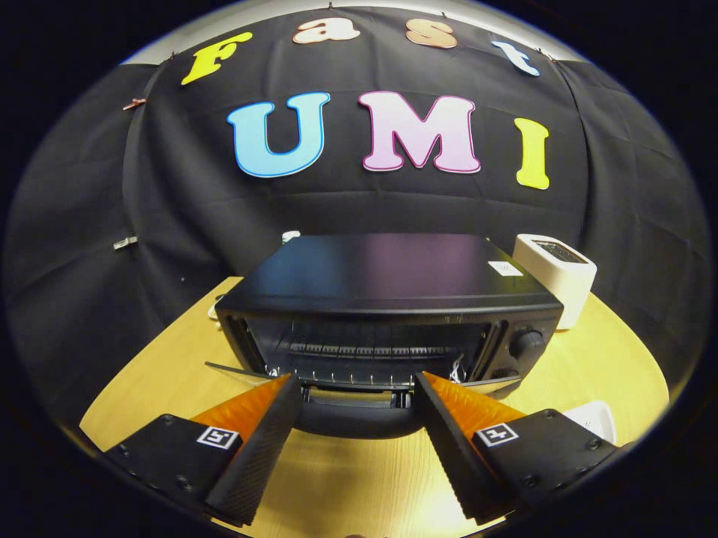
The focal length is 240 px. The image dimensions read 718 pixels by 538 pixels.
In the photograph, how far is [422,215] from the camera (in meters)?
0.74

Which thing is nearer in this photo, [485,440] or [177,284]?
[485,440]

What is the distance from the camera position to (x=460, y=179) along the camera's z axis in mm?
683

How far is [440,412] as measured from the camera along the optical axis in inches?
3.48

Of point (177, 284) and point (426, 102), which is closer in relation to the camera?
point (426, 102)

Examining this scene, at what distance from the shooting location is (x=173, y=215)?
702 millimetres

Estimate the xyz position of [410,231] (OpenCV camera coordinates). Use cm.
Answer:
(16.4, -13.8, 75.8)

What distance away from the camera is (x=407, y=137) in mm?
636

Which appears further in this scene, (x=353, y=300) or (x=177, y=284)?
(x=177, y=284)

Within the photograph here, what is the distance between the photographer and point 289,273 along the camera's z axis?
0.25 meters

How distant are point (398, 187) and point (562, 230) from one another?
701mm

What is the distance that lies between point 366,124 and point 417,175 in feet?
0.80

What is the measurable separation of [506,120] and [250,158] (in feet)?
2.87

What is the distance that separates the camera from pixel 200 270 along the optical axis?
0.80 m

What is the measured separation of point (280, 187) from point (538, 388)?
847mm

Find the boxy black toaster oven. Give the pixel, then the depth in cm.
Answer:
(392, 299), 19.5 cm

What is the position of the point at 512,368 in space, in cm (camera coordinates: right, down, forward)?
(16.6, 12.1, 20.5)

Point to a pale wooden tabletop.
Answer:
(354, 486)

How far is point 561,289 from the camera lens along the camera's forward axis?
346 mm
